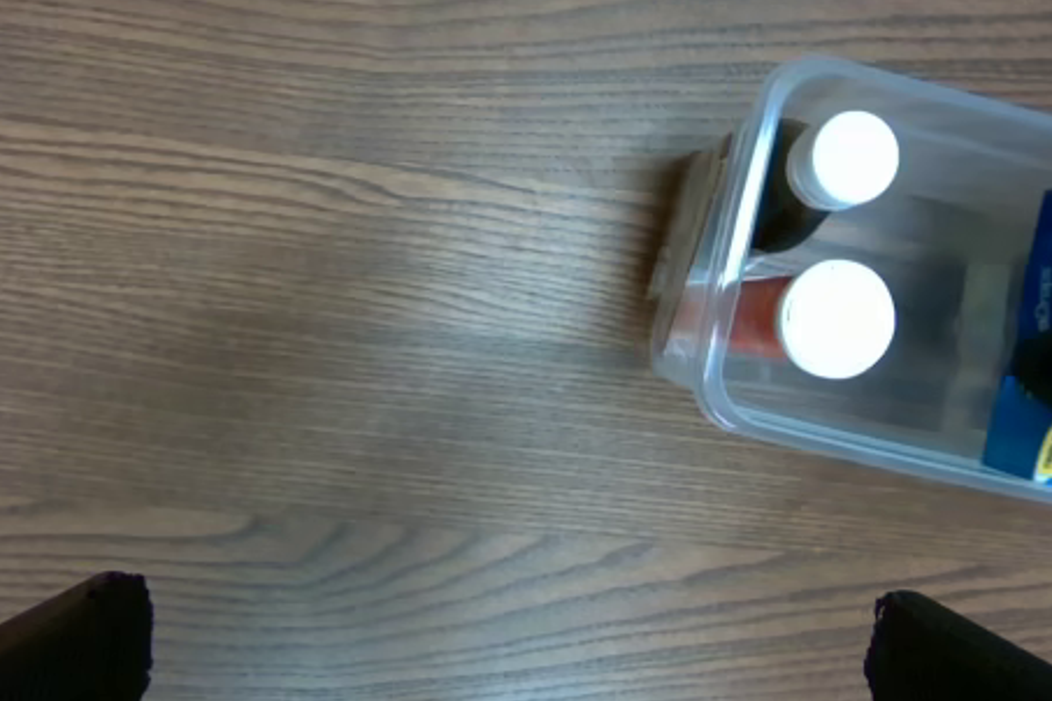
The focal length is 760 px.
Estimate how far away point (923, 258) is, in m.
0.369
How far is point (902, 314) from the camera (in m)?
0.369
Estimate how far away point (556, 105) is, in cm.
34.2
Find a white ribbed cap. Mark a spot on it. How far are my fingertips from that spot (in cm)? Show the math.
Where the fingertips would meet: pixel (500, 617), depth ≈ 9.5 cm
White ribbed cap: pixel (846, 152), depth ≈ 23.7 cm
Ahead = object depth - fingertip depth = 23.7 - 9.5 = 14.2 cm
Right of the fingertips ≈ 10.8 cm
Down from the fingertips ≈ -9.6 cm
Straight-line distance = sqrt(ahead^2 + right^2 + down^2) = sqrt(14.2^2 + 10.8^2 + (-9.6)^2) = 20.3 cm
